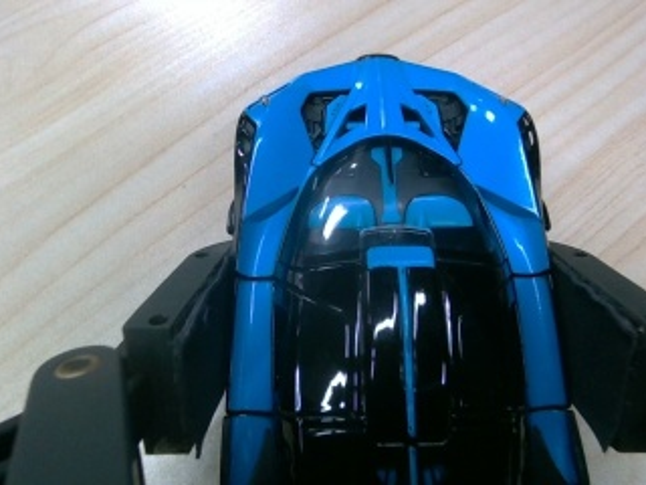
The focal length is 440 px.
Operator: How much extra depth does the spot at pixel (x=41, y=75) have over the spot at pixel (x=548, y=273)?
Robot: 0.060 metres, approximately.
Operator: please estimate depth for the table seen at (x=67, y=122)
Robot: Its depth is about 0.130 metres.
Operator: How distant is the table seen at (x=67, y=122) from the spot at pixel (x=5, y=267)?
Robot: Straight line: 0.044 metres.
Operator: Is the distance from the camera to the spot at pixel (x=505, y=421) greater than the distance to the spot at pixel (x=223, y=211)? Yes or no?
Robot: no
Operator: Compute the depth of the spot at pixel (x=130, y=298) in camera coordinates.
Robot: 0.111 metres.
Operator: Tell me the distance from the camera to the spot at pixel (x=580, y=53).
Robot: The depth is 0.132 metres.
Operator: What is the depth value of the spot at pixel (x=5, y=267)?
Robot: Roughly 0.115 metres.
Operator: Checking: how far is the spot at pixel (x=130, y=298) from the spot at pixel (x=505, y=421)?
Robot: About 0.089 metres.
